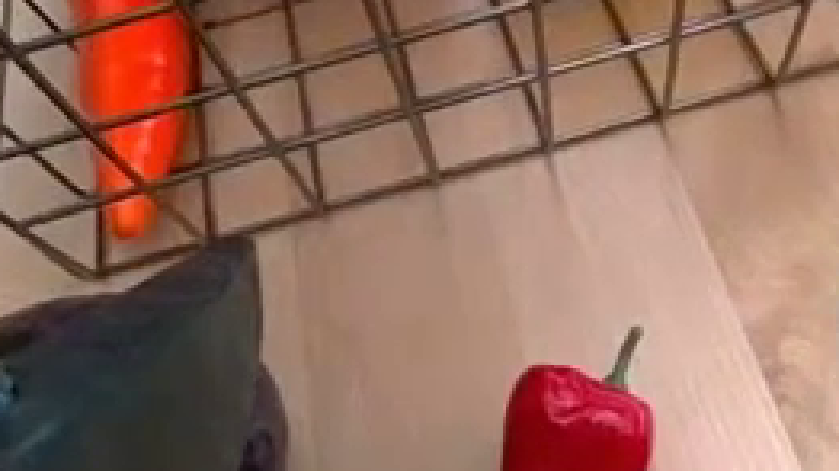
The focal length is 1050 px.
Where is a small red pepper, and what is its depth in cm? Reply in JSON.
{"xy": [571, 459], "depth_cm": 18.3}
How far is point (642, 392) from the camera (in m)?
0.215
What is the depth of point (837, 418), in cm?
20.4
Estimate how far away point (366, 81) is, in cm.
28.1
